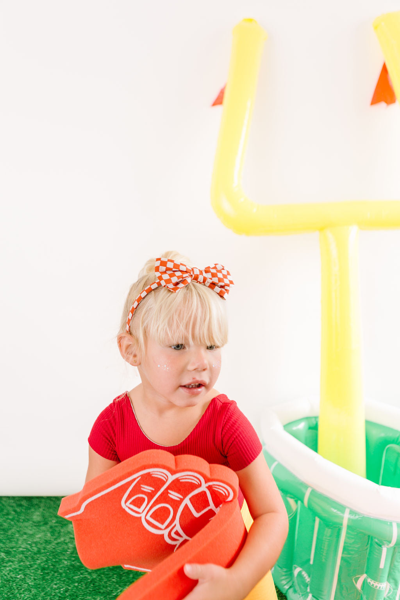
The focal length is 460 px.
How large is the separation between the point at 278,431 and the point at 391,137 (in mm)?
972

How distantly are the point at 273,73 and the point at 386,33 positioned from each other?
12.9 inches

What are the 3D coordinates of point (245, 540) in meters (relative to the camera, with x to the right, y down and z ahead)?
(0.08, 0.40, 0.76)

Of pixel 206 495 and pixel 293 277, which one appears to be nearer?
pixel 206 495

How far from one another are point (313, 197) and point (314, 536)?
38.5 inches

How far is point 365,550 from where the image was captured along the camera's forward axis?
1.03 metres

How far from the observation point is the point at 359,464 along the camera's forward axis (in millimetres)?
1247

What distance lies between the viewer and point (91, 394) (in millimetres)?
1591

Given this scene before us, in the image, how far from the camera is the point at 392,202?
1.24 meters

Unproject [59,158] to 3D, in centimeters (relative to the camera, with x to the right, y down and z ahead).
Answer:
(-45, -46, 147)

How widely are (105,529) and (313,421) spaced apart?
2.83 ft

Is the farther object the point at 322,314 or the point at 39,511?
the point at 39,511

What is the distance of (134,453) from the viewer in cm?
95

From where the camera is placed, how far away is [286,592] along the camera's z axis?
122 centimetres

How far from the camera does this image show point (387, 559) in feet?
3.30

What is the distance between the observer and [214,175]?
1.26m

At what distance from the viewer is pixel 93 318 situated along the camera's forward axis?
154cm

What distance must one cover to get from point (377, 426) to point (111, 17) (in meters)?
1.49

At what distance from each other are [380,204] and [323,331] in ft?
1.24

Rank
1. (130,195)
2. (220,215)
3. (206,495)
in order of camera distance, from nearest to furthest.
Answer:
(206,495) < (220,215) < (130,195)

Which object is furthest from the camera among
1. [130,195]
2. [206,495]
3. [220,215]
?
[130,195]

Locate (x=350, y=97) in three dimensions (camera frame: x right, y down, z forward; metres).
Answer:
(0.47, -0.63, 1.43)

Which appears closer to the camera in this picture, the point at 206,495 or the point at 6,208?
the point at 206,495
